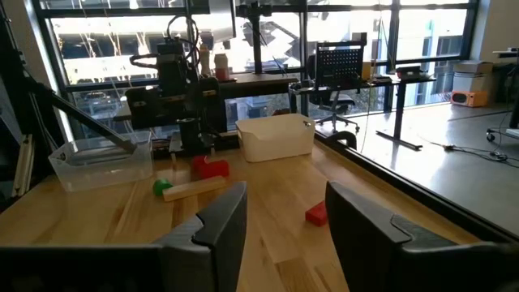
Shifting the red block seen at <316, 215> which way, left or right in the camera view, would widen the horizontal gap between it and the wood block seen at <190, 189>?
right
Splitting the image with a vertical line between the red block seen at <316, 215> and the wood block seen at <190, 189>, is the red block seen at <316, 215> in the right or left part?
right
